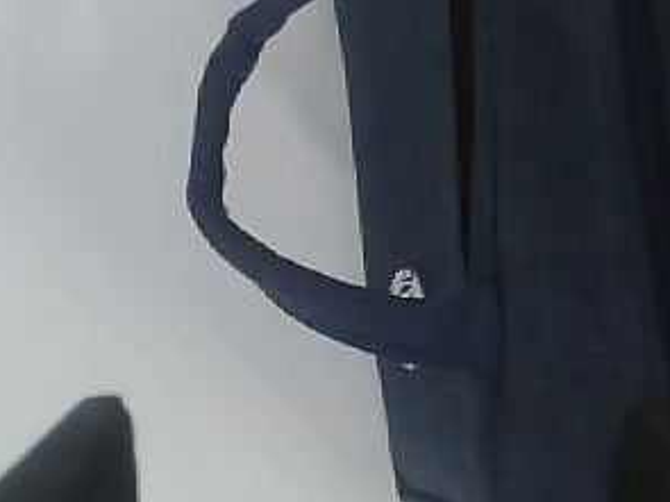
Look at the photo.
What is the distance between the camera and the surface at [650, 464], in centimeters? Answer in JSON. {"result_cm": 10.3}
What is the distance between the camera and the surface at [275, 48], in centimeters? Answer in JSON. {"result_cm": 47.9}
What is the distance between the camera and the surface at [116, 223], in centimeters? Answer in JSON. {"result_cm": 47.6}
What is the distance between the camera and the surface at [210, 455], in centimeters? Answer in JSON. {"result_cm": 47.0}
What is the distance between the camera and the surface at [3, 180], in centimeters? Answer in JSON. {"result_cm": 47.7}
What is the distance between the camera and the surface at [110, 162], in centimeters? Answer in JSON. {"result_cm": 47.8}
